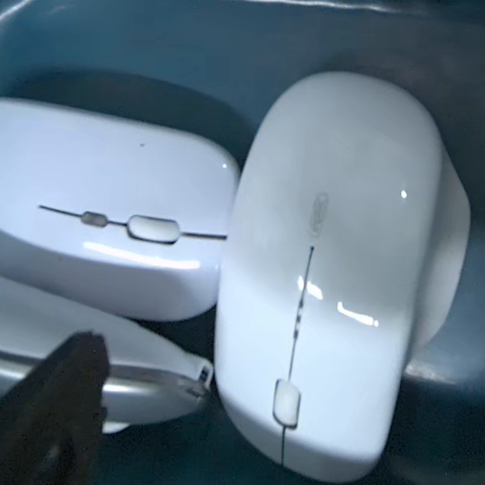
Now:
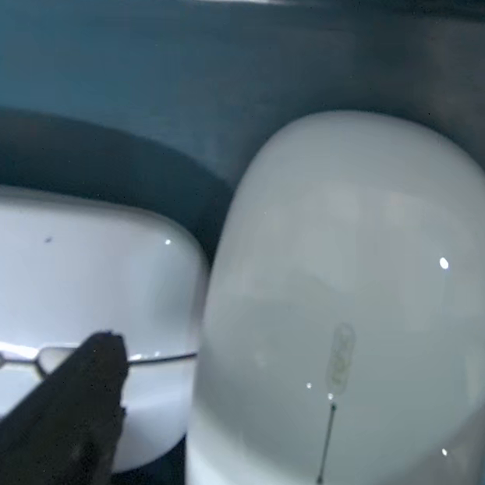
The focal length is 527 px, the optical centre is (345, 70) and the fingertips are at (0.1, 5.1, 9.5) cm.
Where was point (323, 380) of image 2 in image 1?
[307, 234]
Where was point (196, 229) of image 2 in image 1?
[235, 152]
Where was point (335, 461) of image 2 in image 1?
[312, 286]
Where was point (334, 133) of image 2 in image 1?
[325, 80]
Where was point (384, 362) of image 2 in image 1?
[348, 224]
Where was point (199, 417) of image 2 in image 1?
[227, 264]
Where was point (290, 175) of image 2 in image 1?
[295, 104]
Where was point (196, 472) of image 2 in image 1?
[223, 300]
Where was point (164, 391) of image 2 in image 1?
[206, 258]
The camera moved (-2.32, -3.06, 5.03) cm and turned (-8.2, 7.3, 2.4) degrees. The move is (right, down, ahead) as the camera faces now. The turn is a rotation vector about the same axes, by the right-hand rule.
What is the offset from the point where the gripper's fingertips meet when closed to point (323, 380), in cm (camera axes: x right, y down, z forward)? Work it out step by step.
Match in image 1: (307, 234)
Lens distortion: small
Corrected for the turn = (307, 234) rotated by (8.2, -7.3, -2.4) degrees = (246, 159)
Shift in y = 159 - 380 = -221 px
Pixels from centre = 159 - 70 = 89 px
Depth = (focal length * move down - pixels from centre * move ahead) / shift = (527 * (-3.06) - 89 * 5.03) / (-221) = (-1612.62 - 447.67) / (-221) = -2060.29 / (-221) = 9.3 cm
Right of the camera: about -0.4 cm
Down from the camera: about 5.1 cm
Offset = (right, down, depth) - fingertips = (-0.4, 5.1, 9.3) - (0.1, 5.1, 9.5) = (-0.5, 0.0, -0.2) cm
Is that point where the fingertips would close? yes
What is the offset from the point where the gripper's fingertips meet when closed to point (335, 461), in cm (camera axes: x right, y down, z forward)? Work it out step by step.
Match in image 1: (312, 286)
Lens distortion: small
Corrected for the turn = (312, 286) rotated by (8.2, -7.3, -2.4) degrees = (254, 207)
Shift in y = 207 - 461 = -254 px
Pixels from centre = 207 - 70 = 137 px
Depth = (focal length * move down - pixels from centre * move ahead) / shift = (527 * (-3.06) - 137 * 5.03) / (-254) = (-1612.62 - 689.11) / (-254) = -2301.73 / (-254) = 9.1 cm
Right of the camera: about -0.2 cm
Down from the camera: about 6.3 cm
Offset = (right, down, depth) - fingertips = (-0.2, 6.3, 9.1) - (0.1, 5.1, 9.5) = (-0.3, 1.2, -0.4) cm
Is that point where the fingertips would close? yes
